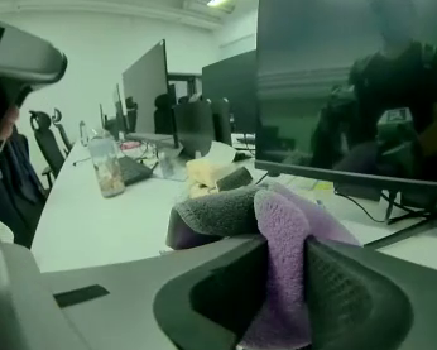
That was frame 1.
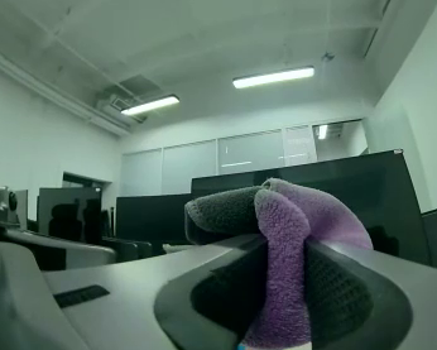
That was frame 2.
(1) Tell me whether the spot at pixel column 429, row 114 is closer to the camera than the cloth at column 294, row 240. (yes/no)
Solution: no
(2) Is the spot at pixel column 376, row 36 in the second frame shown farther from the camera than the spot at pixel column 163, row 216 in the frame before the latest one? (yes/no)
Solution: yes
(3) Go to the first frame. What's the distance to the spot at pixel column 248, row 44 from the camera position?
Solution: about 137.1 inches
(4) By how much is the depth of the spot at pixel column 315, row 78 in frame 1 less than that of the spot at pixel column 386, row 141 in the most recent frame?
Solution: 76.1 inches
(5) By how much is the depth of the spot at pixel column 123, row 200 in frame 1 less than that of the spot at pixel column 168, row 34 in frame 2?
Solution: 86.0 inches
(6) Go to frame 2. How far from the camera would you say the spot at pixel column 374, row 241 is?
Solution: about 14.3 inches
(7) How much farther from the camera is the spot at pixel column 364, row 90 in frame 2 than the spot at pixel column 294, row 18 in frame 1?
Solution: 92.6 inches
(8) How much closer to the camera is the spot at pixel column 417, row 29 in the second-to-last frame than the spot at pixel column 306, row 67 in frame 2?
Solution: 84.8 inches
